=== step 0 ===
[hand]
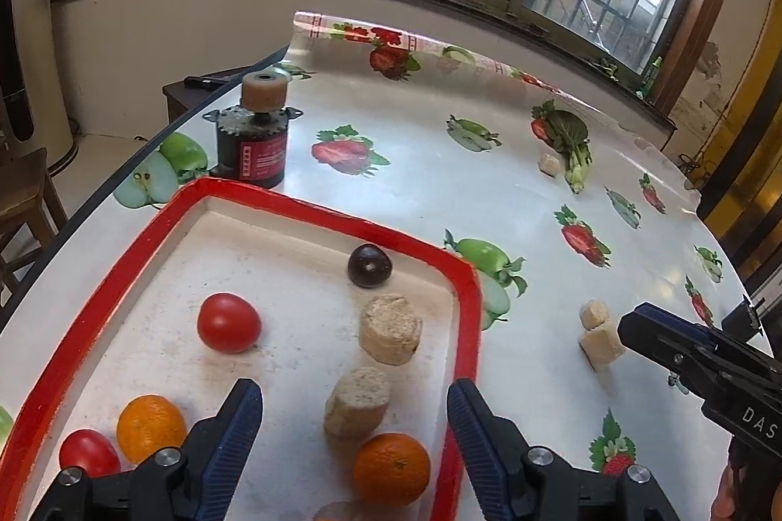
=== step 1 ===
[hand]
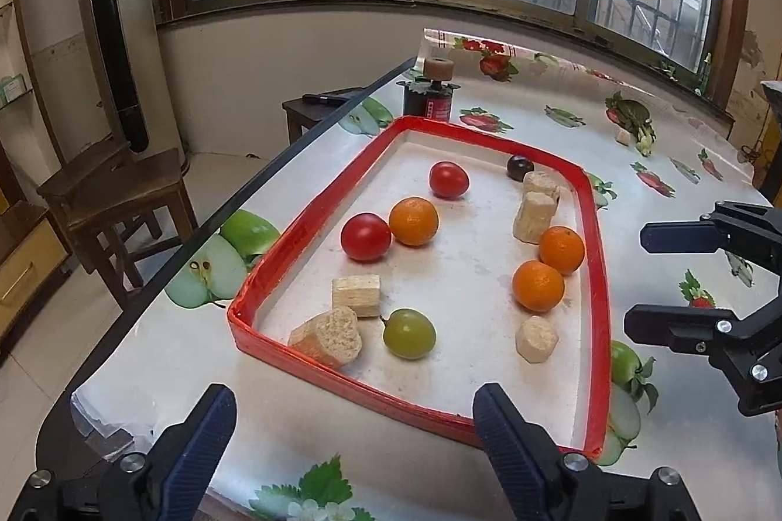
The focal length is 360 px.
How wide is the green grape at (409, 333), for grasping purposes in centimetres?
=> 2.8
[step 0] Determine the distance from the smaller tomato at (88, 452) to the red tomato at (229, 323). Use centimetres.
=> 9.7
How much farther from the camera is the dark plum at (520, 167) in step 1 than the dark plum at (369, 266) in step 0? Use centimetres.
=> 9.1
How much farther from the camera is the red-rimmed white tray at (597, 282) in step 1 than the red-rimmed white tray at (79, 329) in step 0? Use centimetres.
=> 5.9
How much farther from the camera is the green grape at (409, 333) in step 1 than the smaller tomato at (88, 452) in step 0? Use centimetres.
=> 6.5
